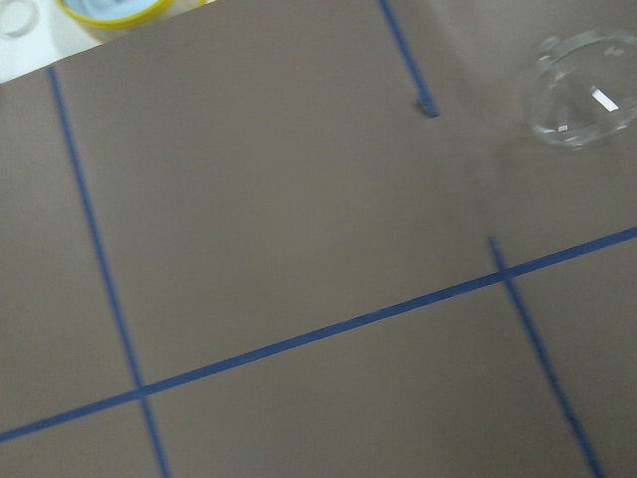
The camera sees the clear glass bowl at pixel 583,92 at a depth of 46.8 centimetres.
